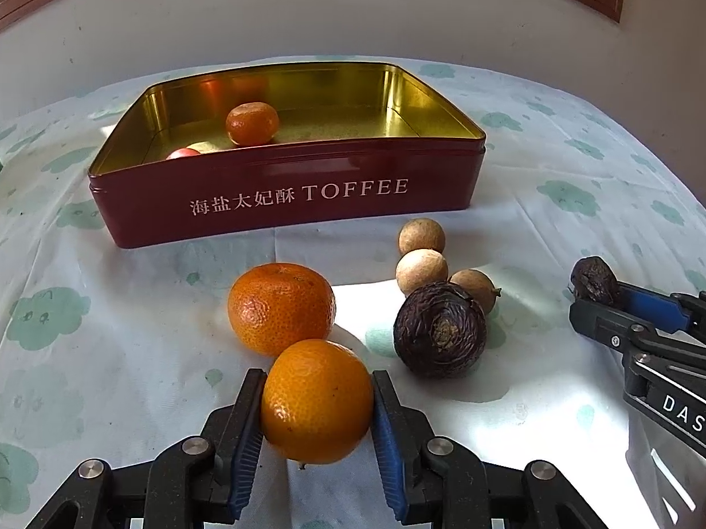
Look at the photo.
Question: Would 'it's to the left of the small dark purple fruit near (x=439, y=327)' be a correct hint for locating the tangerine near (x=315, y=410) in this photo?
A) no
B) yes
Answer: B

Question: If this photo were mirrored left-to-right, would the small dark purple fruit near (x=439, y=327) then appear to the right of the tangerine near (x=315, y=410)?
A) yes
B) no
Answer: B

